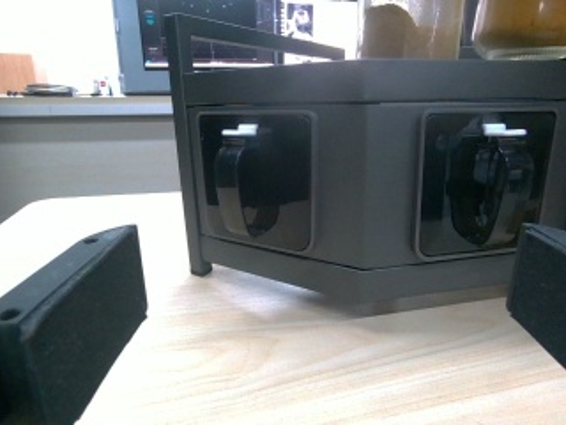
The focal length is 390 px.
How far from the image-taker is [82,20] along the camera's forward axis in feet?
10.142

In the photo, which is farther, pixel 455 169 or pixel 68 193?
pixel 68 193

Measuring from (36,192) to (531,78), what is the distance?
1666 millimetres

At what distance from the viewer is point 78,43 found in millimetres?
3134

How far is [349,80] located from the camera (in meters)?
0.159

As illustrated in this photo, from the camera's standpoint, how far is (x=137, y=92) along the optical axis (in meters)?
1.764

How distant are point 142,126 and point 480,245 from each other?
1512mm

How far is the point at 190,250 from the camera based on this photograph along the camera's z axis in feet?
0.789

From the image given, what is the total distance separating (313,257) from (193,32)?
5.39 inches

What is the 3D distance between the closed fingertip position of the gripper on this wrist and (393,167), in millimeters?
71

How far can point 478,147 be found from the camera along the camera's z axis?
17.1cm

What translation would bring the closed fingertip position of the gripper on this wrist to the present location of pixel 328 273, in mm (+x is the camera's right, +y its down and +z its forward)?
(11, 22, 74)

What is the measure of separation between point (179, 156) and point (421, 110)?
5.25 inches

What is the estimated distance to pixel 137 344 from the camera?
7.03 inches

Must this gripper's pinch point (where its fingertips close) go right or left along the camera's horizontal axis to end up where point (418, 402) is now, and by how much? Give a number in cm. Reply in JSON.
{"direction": "right", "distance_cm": 3.9}

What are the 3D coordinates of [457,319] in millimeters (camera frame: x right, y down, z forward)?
(90, 55, 197)

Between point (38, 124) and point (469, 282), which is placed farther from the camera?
point (38, 124)

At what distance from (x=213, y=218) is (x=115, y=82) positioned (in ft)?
5.596

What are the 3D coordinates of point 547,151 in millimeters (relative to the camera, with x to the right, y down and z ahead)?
(129, -30, 184)

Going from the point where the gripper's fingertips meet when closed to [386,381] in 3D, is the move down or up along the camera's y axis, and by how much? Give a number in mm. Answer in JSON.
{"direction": "down", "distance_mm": 60}

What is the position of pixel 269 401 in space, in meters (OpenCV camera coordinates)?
(-0.005, 0.070, 0.142)

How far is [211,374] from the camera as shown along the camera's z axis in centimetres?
15.8

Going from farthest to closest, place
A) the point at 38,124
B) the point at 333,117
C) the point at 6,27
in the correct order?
1. the point at 6,27
2. the point at 38,124
3. the point at 333,117

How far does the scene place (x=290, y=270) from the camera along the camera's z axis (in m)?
0.200

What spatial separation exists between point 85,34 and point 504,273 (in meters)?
3.694

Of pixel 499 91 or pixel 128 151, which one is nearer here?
pixel 499 91

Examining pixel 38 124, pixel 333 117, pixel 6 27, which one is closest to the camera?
pixel 333 117
